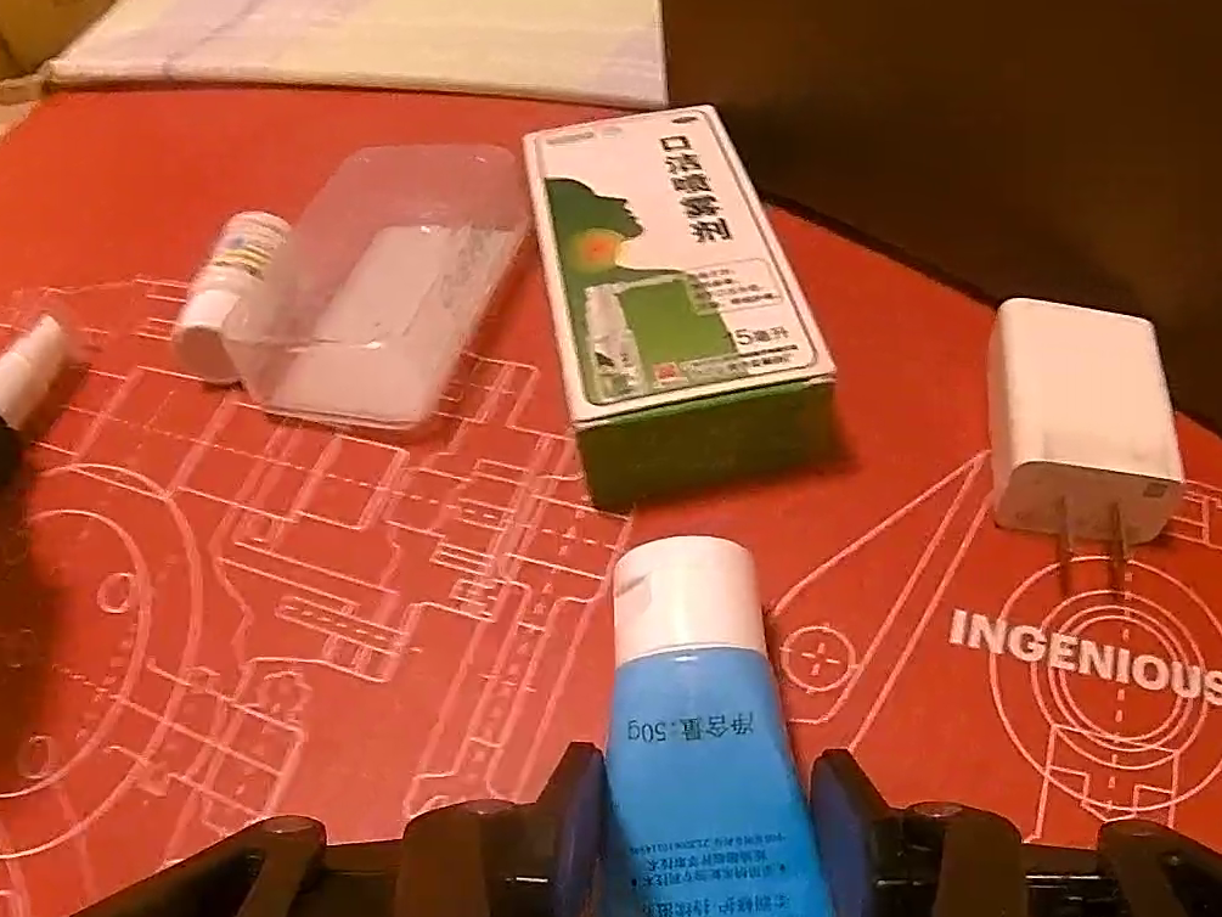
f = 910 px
Tell me whether the blue hand cream tube is left or right of the white charger in the image.
A: right
B: left
Answer:
B
Is it left or right that the small white pill bottle needs to move in order to be horizontally centred in the image?
A: right
B: left
Answer:
A
In image coordinates, must the green spray box at (681,294) move up or down to reach the blue hand cream tube?
A: down
B: up
Answer:
A
Which way along the image's horizontal axis does the small white pill bottle need to go to meet the green spray box at (681,294)? Choose left or right.
A: left
B: right
Answer:
B
Vertically in the image, from the blue hand cream tube to the white charger: up or down?
A: down
B: up
Answer:
B
Is the green spray box at (681,294) too wide to fit between gripper fingers opened all the way to 2.6cm?
A: No
B: Yes
Answer:
B
